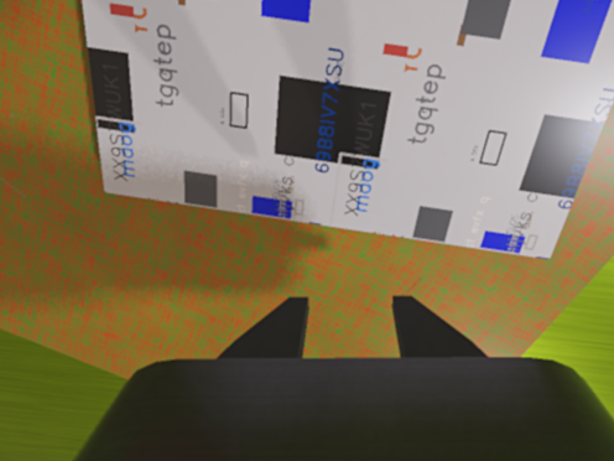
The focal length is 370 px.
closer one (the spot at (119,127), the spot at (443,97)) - The spot at (443,97)
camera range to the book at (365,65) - 12.5 centimeters
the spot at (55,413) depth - 24.5 centimeters
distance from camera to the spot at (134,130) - 14.8 centimeters
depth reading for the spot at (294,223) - 16.5 centimeters
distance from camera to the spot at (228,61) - 13.1 centimeters
